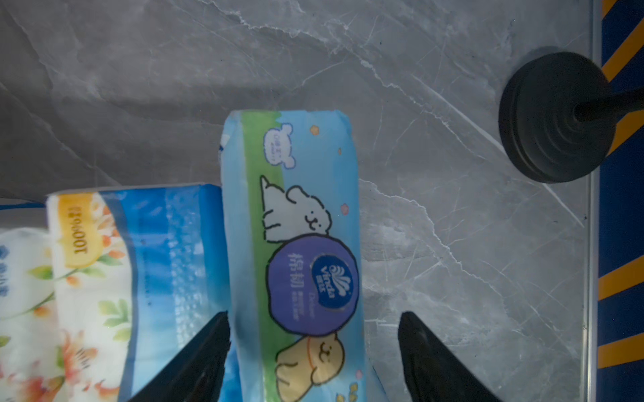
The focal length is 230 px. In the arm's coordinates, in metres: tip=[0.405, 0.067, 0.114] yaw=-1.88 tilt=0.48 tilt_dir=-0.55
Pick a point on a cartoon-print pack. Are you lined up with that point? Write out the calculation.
Cartoon-print pack: pixel (296, 208)
Spot straight below the gripper: (317, 325)
Gap right in the image ≈ -0.010 m
Gap up in the image ≈ 0.046 m
Image right, in the arm's axes = (cos(yaw), sin(yaw)) = (cos(-1.88), sin(-1.88)) = (-0.304, -0.953)
Image up, in the arm's axes = (-sin(yaw), cos(yaw)) = (0.953, -0.304)
Move = gap right · image right + gap up · image up = -0.010 · (-0.304, -0.953) + 0.046 · (0.953, -0.304) = (0.047, -0.004) m
Goal = tip + move = (0.405, 0.067) + (0.047, -0.004) = (0.452, 0.063) m
Distance to move = √(0.047² + (-0.004)²) = 0.047 m
Lined up (within 0.02 m)? 0.047 ≥ 0.02, so no
